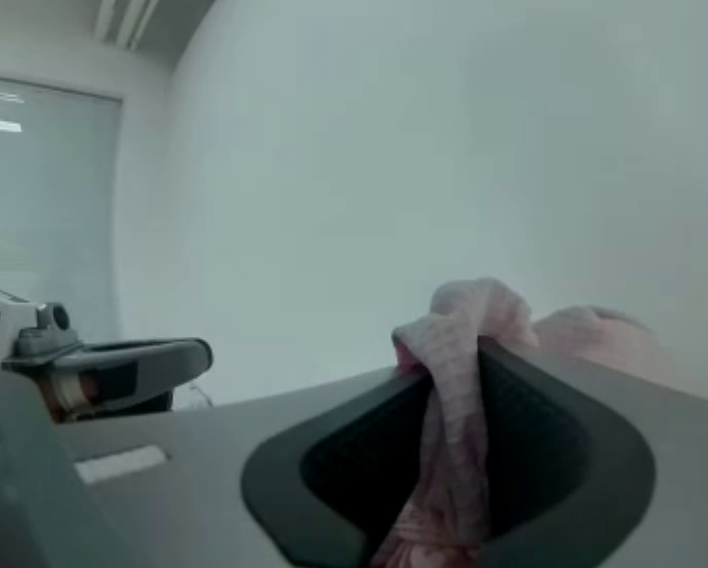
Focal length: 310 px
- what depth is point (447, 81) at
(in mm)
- 403 mm.
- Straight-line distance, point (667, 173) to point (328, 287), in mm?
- 616 mm.
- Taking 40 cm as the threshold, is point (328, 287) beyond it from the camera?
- Yes.
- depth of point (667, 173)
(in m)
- 0.216 m.
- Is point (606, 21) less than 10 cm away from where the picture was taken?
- No.
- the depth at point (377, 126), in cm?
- 51.9 cm.
